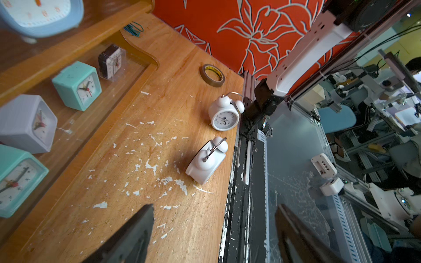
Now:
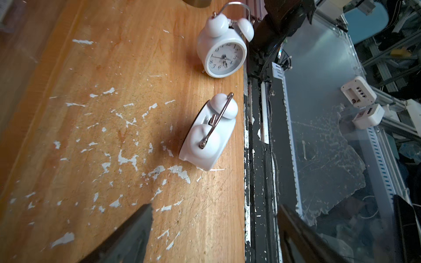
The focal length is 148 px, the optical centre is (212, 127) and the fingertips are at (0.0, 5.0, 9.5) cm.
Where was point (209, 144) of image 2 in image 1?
[208, 161]
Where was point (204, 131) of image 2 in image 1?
[207, 153]
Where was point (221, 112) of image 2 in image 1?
[217, 146]
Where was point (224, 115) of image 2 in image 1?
[219, 147]
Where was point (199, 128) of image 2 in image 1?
[204, 151]
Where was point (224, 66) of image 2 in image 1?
[224, 124]
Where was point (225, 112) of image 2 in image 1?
[220, 146]
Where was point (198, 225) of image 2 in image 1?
[186, 228]
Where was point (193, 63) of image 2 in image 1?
[204, 118]
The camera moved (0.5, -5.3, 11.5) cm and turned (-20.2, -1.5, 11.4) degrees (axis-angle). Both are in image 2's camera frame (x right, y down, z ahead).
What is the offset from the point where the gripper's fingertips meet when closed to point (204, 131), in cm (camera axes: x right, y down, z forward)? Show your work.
Match in image 1: (207, 153)
Lens distortion: small, but non-square pixels can throw off triangulation
Depth by eye ≈ 14.9 cm
Right of the camera = (x - centre x) · depth / focal length = (204 - 212) · 14.9 / 148 = -0.8 cm
Down from the camera = (y - centre y) · depth / focal length = (131 - 127) · 14.9 / 148 = 0.4 cm
Offset = (right, down, depth) - fingertips = (-0.8, 0.4, 14.9) - (0.0, 5.0, 9.5) = (-0.8, -4.6, 5.4) cm
If I closed now, would that point be between the fingertips? no
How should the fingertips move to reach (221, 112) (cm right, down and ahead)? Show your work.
Match in image 1: (217, 146)
Lens distortion: small, but non-square pixels can throw off triangulation
Depth by eye ≈ 16.2 cm
Right of the camera = (x - centre x) · depth / focal length = (221 - 212) · 16.2 / 148 = 1.0 cm
Down from the camera = (y - centre y) · depth / focal length = (112 - 127) · 16.2 / 148 = -1.6 cm
Offset = (right, down, depth) - fingertips = (1.0, -1.6, 16.2) - (0.0, 5.0, 9.5) = (1.0, -6.6, 6.7) cm
If I closed now, would that point be between the fingertips? no
